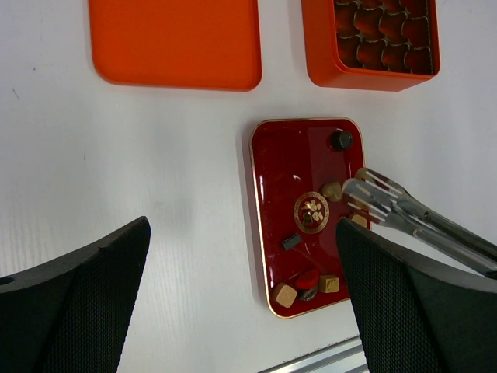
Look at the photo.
Vertical direction of the tray at <296, 161> from the brown block at <328, 281> in the frame: up
In order to be centred horizontally, the brown block at <328, 281> would have to be shifted to the left.
In image coordinates, the tray at <296, 161> lies on the following side of the gripper: right.
